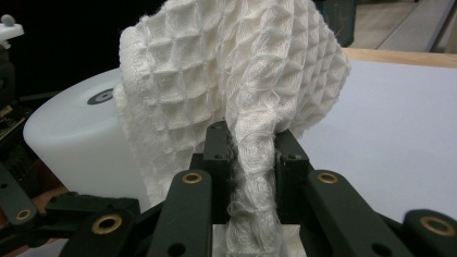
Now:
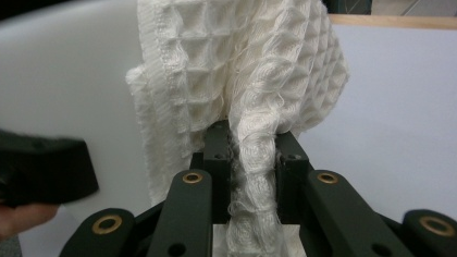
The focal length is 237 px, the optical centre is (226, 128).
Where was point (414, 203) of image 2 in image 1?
hidden
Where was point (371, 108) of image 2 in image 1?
[344, 136]
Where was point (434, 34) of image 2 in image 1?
[399, 68]
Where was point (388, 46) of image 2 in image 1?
[361, 78]
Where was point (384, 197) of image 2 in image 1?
hidden
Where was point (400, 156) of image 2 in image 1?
[368, 181]
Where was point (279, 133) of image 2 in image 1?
on the gripper
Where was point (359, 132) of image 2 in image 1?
[333, 158]
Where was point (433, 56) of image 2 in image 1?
[398, 88]
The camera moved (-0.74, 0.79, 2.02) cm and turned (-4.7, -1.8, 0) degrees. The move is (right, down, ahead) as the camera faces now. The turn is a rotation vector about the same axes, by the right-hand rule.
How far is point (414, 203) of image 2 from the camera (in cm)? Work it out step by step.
Match in image 1: hidden, so can't triangulate
Depth by eye ≈ 16.1 cm
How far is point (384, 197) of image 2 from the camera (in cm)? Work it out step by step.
Match in image 1: hidden, so can't triangulate
Depth by eye ≈ 16.9 cm
